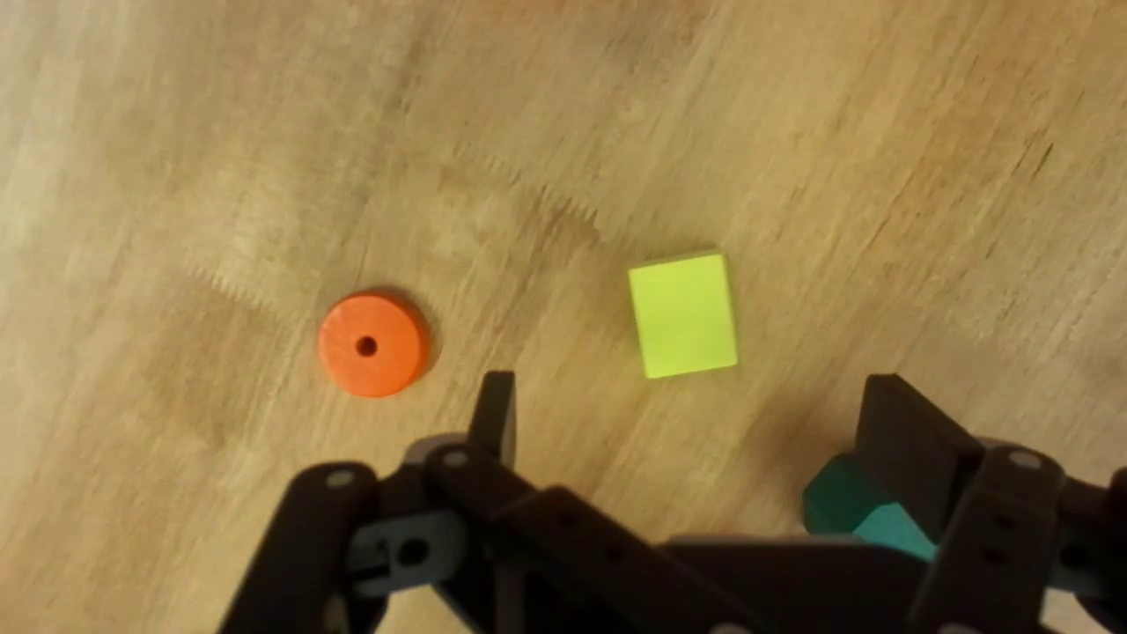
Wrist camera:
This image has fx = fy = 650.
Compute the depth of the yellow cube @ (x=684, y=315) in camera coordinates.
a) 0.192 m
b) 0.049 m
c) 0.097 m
a)
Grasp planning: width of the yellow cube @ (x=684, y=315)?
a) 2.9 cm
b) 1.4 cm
a)
